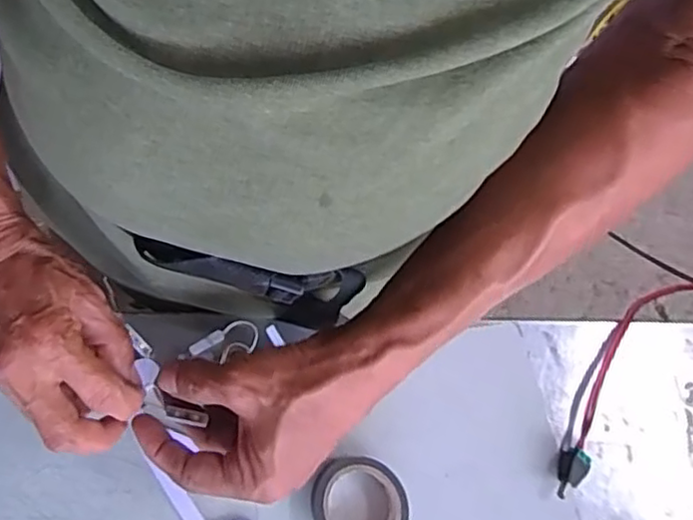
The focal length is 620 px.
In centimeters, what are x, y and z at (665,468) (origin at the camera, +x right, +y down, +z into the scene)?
(19.9, 13.3, 48.6)

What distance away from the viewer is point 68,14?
215mm

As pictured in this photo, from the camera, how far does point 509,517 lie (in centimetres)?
45.3

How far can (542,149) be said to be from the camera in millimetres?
337

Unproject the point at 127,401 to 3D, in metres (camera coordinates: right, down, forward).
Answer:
(-0.122, 0.079, 0.335)

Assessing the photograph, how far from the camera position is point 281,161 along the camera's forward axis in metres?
0.245

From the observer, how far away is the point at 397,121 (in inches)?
9.73

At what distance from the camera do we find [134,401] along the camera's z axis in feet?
1.123

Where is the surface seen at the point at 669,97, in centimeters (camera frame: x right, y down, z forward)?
(14.2, -7.7, 31.9)

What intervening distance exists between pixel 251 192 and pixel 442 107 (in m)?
0.082

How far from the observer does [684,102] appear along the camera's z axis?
0.320m

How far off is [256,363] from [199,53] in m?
0.170

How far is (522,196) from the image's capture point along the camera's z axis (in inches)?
13.23

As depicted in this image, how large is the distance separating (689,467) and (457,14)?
379mm

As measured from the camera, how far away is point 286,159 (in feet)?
0.802

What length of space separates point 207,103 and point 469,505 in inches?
13.20

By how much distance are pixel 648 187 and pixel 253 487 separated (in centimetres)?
24.5

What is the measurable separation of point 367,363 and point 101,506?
21.2 cm
